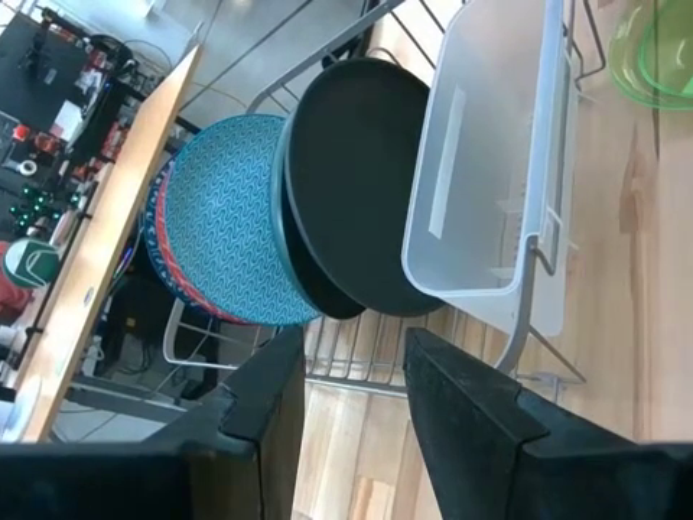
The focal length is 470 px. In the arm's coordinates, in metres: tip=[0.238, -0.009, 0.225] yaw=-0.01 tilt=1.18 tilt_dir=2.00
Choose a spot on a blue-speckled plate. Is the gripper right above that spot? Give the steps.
Blue-speckled plate: at (217, 194)
Spot straight below the gripper: (662, 493)
Error right in the image: about -0.229 m
Error up in the image: about 0.274 m
Image right, in the arm's axes = (cos(yaw), sin(yaw)) = (cos(-0.01), sin(-0.01)) = (1.000, -0.010)
Image up, in the arm's axes = (-sin(yaw), cos(yaw)) = (0.010, 1.000)
Move = error right * image right + error up * image up = -0.229 * (1.000, -0.010) + 0.274 * (0.010, 1.000) = (-0.226, 0.276) m
New position = tip + move = (0.238, -0.009) + (-0.226, 0.276) = (0.012, 0.267) m
Distance to move = sqrt((-0.226)^2 + 0.276^2) = 0.357 m
Lined up (within 0.02 m)? 0.357 >= 0.02, so no
